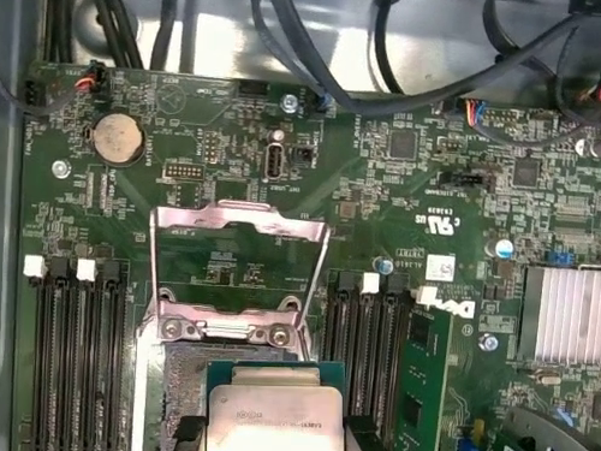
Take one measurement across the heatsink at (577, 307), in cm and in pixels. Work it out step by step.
Physical span ≈ 4.2 cm
Edge pixels: (572, 364), (581, 270)
Span in pixels = √((581 − 572)² + (364 − 270)²) = 94 px
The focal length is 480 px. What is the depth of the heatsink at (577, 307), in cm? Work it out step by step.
Distance from the camera = focal length × physical span / span in pixels = 480 × 4.2 / 94 = 21.4 cm
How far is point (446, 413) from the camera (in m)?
0.219
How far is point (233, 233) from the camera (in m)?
0.207
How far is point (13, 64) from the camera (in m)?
0.189
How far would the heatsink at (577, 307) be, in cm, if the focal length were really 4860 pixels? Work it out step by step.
Distance from the camera = focal length × physical span / span in pixels = 4860 × 4.2 / 94 = 217.1 cm
